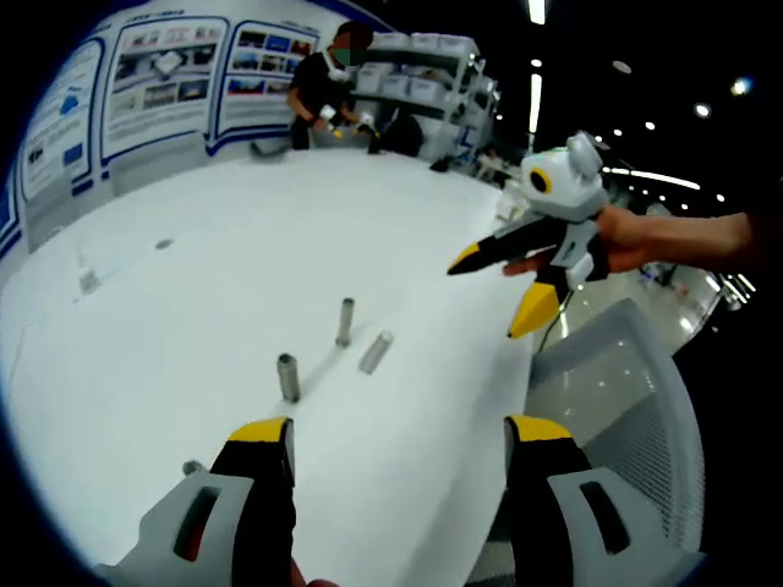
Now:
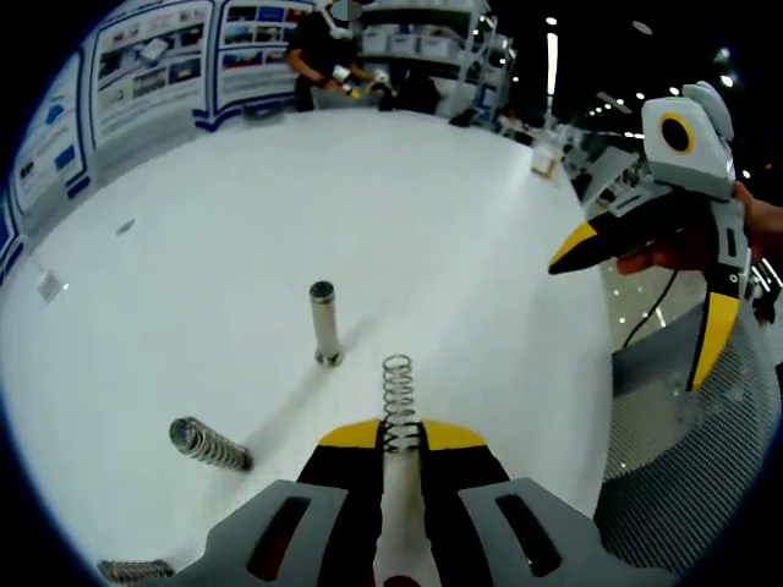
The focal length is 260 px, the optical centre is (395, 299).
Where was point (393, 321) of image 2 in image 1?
[380, 323]
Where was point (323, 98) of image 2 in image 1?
[317, 136]
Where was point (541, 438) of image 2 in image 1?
[470, 393]
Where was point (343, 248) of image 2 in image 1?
[347, 280]
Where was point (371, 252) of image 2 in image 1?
[366, 283]
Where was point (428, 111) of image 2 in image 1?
[412, 154]
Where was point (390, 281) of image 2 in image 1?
[378, 302]
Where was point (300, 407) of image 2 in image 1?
[329, 365]
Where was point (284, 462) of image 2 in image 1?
[320, 394]
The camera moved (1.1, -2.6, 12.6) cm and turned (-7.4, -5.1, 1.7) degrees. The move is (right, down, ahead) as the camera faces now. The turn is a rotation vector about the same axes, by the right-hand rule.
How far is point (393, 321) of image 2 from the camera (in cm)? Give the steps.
Match in image 1: (380, 323)
Lens distortion: small
With the camera's turn undone = (380, 323) rotated by (7.4, 5.1, -1.7) degrees = (403, 289)
Parallax in y = 289 - 321 = -32 px
Pixels from centre = 289 - 299 = -10 px
Depth = (focal length × move down - pixels from centre × move ahead) / parallax = (260 × (-2.6) - (-10) × 12.6) / (-32) = (-676 - (-126)) / (-32) = -550 / (-32) = 17.2 cm
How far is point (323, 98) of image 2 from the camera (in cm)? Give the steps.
Match in image 1: (317, 136)
Lens distortion: too large to triangulate
Depth by eye ≈ 100.7 cm
